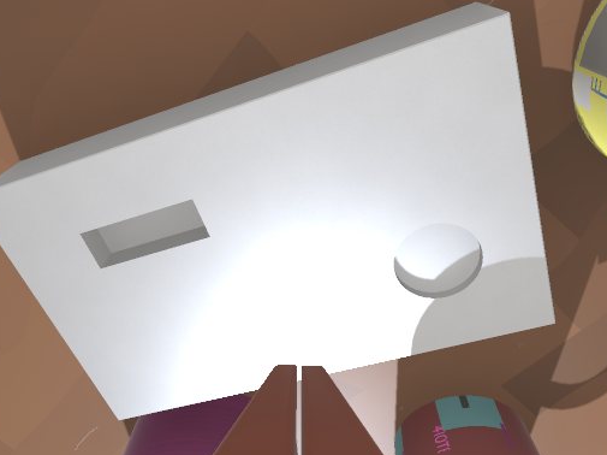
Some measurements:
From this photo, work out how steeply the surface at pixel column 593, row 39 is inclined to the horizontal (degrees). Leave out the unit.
90
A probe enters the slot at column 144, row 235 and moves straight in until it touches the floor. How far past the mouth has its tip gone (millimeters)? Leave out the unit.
11
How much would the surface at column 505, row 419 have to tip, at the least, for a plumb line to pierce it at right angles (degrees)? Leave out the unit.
87
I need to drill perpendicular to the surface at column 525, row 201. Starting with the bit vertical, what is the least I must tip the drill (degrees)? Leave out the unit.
0
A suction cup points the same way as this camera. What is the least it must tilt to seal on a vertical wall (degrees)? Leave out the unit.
62
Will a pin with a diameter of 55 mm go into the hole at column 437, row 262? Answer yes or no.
No.
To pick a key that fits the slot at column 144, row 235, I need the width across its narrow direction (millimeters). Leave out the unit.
15
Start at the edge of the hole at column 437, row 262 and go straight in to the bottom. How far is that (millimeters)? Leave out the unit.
4
